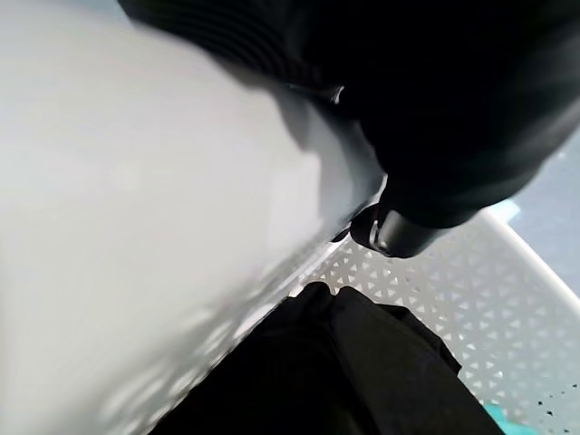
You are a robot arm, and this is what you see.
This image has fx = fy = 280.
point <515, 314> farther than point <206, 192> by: 0.159 m.
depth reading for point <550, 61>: 0.040 m.
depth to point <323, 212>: 0.076 m.
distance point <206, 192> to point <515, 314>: 0.244 m.
